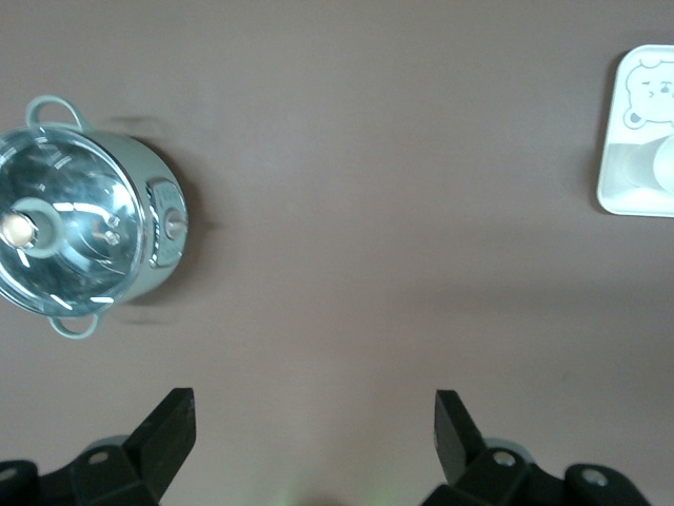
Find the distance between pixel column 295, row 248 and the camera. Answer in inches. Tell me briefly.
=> Approximately 24.6 inches.
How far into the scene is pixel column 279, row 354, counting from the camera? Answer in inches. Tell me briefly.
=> Around 25.9 inches.
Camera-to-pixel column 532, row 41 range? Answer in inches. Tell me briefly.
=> The camera is 21.6 inches from pixel column 532, row 41.
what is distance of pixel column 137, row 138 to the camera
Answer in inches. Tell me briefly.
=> The depth is 24.1 inches.
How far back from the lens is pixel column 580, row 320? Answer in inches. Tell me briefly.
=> The depth is 24.0 inches.
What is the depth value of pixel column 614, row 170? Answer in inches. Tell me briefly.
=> Pixel column 614, row 170 sits about 22.1 inches away.
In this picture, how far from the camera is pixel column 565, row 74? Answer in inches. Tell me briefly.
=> Pixel column 565, row 74 sits about 21.7 inches away.
